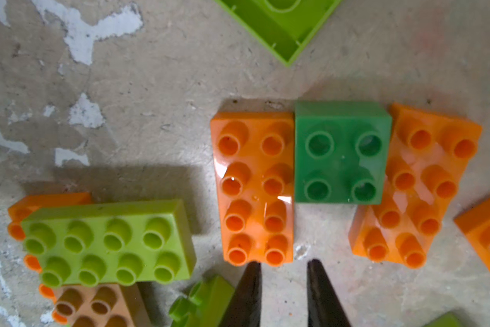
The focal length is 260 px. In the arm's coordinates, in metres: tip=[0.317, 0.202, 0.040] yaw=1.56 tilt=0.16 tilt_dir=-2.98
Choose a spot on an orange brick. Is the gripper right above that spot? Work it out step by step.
Orange brick: pixel (255, 187)
Where the gripper would land: (284, 241)
Offset right in the image ≈ -0.012 m
Offset up in the image ≈ 0.023 m
Image right, in the arm's axes = (cos(yaw), sin(yaw)) = (cos(1.56), sin(1.56)) = (0.011, 1.000)
Image up, in the arm's axes = (-sin(yaw), cos(yaw)) = (-1.000, 0.011)
Move = offset right * image right + offset up * image up = -0.012 * (0.011, 1.000) + 0.023 * (-1.000, 0.011) = (-0.023, -0.012) m
Goal = tip + move = (0.317, 0.202) + (-0.023, -0.012) = (0.294, 0.190) m
Length of the move = sqrt((-0.023)^2 + (-0.012)^2) = 0.026 m
Lined up (within 0.02 m)? 0.026 >= 0.02, so no
